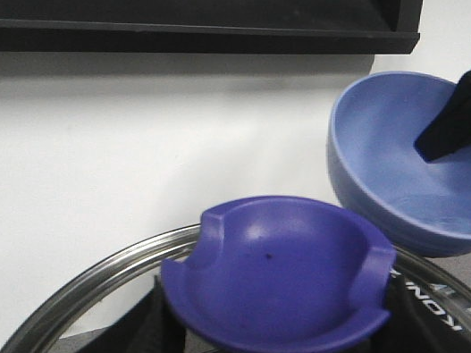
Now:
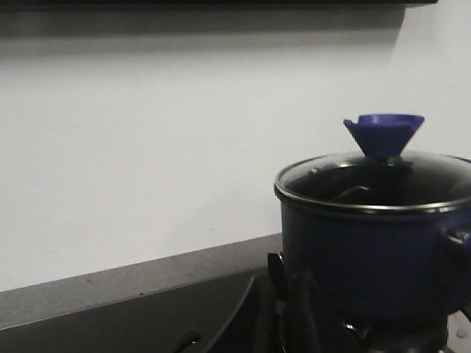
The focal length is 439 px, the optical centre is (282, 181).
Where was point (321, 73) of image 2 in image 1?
[286, 123]
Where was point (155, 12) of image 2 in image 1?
[96, 53]
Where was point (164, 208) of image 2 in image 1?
hidden
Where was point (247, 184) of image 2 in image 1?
hidden
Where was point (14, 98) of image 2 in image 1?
out of view
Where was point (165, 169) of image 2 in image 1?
[103, 230]
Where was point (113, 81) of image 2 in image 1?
[40, 133]
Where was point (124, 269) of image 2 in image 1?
hidden
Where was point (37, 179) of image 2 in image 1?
out of view
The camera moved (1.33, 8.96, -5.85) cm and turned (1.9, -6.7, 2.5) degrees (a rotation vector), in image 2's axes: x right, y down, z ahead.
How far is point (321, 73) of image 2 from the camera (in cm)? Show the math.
Same point in image 1: (286, 123)
Lens distortion: small
With the camera's turn undone = (286, 123) rotated by (-1.9, 6.7, -2.5) degrees = (335, 136)
Disparity in y = 136 - 73 = 63 px
Pixels from centre = 136 - 181 = -45 px
Depth = (focal length · move down - pixels from centre · move ahead) / disparity = (439 · 8.96 - (-45) · (-5.85)) / 63 = (3933.44 - 263.25) / 63 = 3670.19 / 63 = 58.3 cm
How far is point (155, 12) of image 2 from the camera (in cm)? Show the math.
Same point in image 1: (96, 53)
Lens distortion: small
With the camera's turn undone = (96, 53) rotated by (-1.9, 6.7, -2.5) degrees = (150, 80)
Disparity in y = 80 - 12 = 68 px
Pixels from centre = 80 - 181 = -101 px
Depth = (focal length · move down - pixels from centre · move ahead) / disparity = (439 · 8.96 - (-101) · (-5.85)) / 68 = (3933.44 - 590.85) / 68 = 3342.59 / 68 = 49.2 cm
